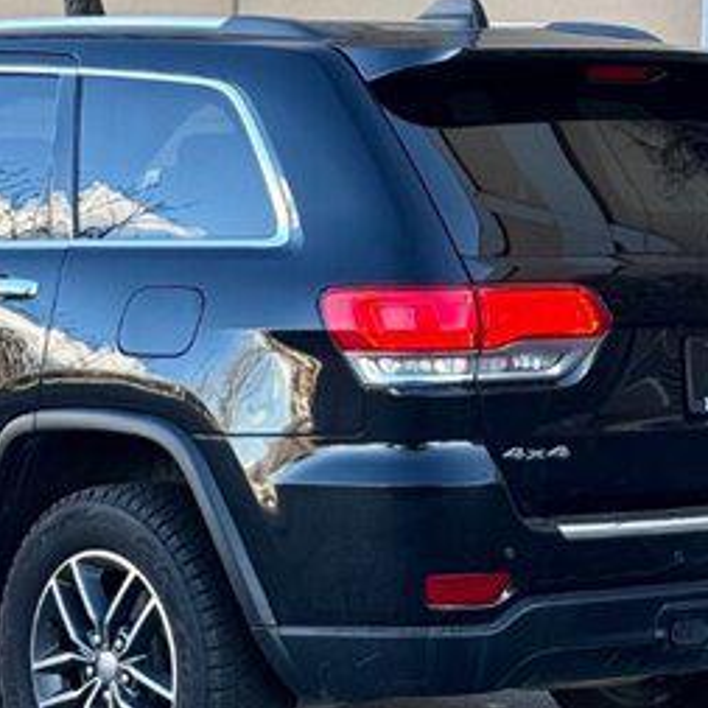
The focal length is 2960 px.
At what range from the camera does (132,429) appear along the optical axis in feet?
22.1

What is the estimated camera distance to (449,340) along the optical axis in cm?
635

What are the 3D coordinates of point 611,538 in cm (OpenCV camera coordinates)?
(57, 41, 655)

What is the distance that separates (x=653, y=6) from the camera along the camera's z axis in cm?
1573

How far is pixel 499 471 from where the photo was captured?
252 inches

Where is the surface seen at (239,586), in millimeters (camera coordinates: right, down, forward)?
(-254, 516, 6556)

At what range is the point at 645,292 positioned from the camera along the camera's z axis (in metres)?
6.62

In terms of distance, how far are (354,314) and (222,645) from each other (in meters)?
0.82

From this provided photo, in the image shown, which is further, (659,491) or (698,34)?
(698,34)

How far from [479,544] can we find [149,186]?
1.28 metres

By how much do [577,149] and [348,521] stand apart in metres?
1.09

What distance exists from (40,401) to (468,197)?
1.16 metres

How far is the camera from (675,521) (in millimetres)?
6664

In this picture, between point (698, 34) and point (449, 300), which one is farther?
point (698, 34)

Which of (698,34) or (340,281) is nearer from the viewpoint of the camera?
(340,281)

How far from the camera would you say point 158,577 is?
21.9 ft

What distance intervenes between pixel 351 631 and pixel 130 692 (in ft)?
2.21

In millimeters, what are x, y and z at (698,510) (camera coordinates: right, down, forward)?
(775, 354, 6731)

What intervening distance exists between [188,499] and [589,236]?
1099 millimetres

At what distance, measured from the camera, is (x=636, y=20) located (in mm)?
15851

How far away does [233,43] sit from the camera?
6995 millimetres
